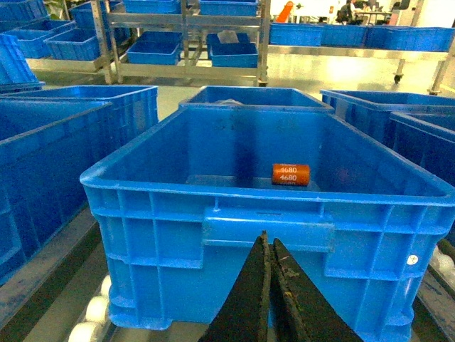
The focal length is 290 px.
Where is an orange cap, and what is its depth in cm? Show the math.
Location: (286, 174)
Opposite edges: (272, 174), (309, 175)
Size in the image = √((309 − 272)² + (175 − 174)²) = 37 px
Real size ≈ 7.9 cm
Distance = focal length × real size ÷ size in the image = 290 × 7.9 ÷ 37 = 61.9 cm
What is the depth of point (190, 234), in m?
0.25
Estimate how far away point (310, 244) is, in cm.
22.4
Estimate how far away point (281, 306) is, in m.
0.07
